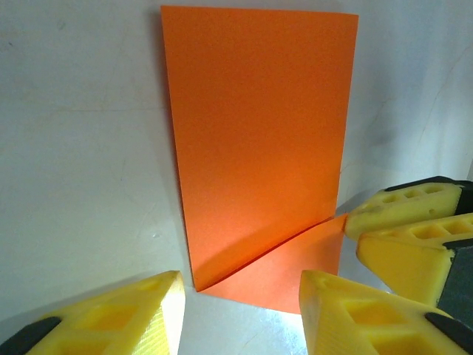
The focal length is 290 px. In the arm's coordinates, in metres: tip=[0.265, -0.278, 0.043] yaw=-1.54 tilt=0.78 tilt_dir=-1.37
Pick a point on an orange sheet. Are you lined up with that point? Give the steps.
Orange sheet: pixel (259, 78)
Going straight down, the gripper lands at: (193, 252)
Error right in the picture: about 0.033 m
Error up in the picture: about 0.063 m
Picture right, in the arm's axes = (cos(yaw), sin(yaw)) = (cos(-1.54), sin(-1.54)) = (0.031, -1.000)
Picture up, in the arm's axes = (-sin(yaw), cos(yaw)) = (1.000, 0.031)
Move = error right * picture right + error up * picture up = 0.033 * (0.031, -1.000) + 0.063 * (1.000, 0.031) = (0.064, -0.031) m
Target = tip + move = (0.265, -0.278) + (0.064, -0.031) = (0.329, -0.309) m
Length of the move = sqrt(0.064^2 + (-0.031)^2) = 0.071 m
Lined up (within 0.02 m)? 0.071 >= 0.02, so no
